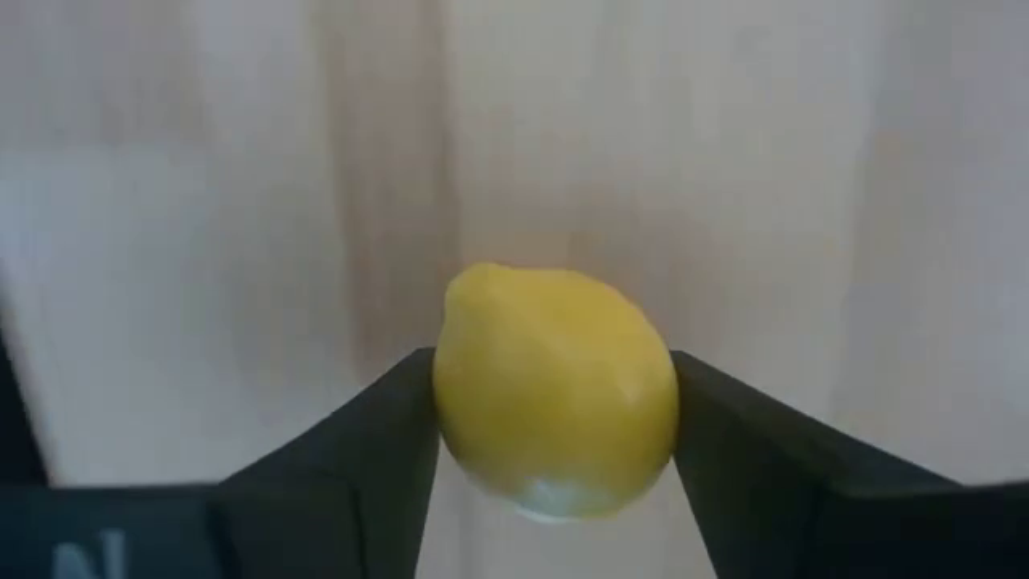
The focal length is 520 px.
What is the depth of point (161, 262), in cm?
10.9
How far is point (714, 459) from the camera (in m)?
0.082
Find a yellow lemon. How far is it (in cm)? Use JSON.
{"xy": [555, 391], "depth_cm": 8.8}
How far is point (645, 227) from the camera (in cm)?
11.9
